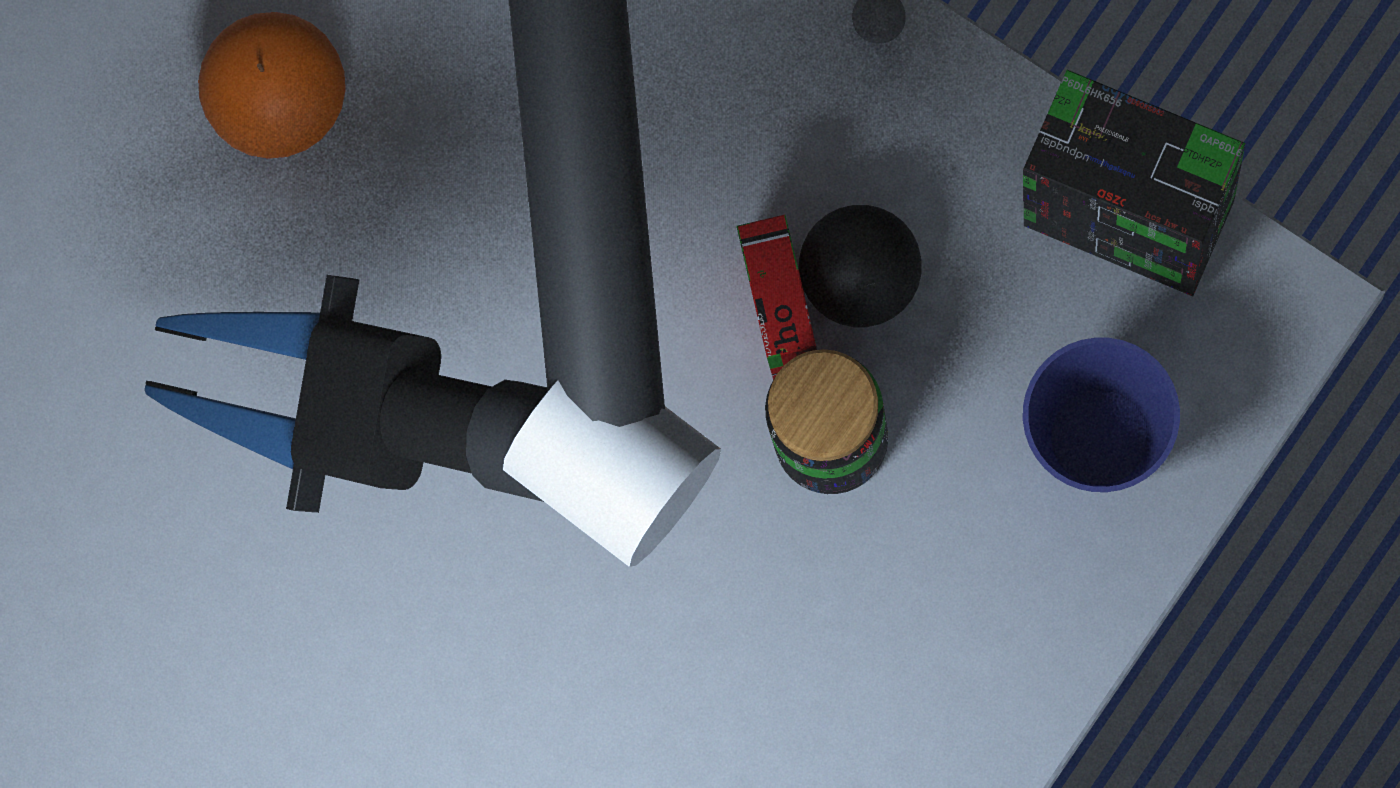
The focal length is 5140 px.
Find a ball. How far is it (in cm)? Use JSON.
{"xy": [878, 20], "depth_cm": 281.5}
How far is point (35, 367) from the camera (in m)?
2.842
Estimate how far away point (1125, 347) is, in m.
2.725
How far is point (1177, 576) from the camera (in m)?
2.783
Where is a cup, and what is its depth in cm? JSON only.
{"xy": [1101, 414], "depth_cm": 279.7}
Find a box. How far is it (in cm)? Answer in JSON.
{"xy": [1130, 182], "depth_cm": 266.7}
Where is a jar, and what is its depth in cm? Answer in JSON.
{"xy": [827, 421], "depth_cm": 268.6}
